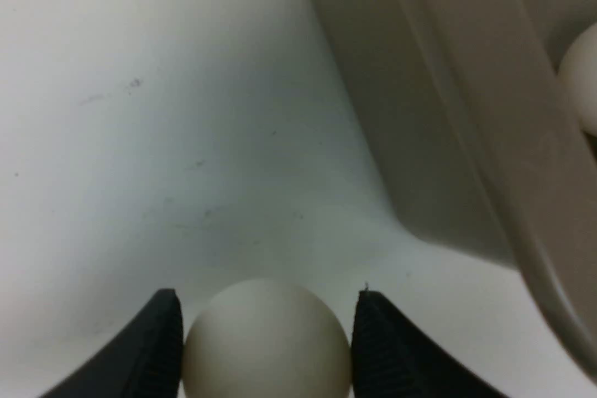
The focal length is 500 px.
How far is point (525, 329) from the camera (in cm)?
15.5
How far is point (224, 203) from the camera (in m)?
0.144
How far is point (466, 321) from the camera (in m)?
0.151
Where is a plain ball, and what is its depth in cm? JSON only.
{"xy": [266, 347], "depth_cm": 10.0}
